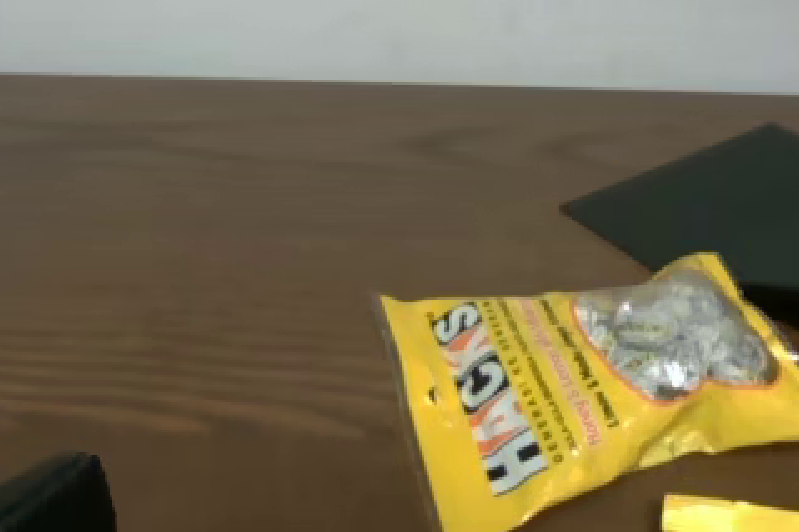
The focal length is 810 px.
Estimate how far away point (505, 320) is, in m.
0.333
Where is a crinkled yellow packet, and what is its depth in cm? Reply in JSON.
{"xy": [568, 385], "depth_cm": 30.1}
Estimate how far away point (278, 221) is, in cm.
45.3
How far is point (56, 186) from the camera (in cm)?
47.9
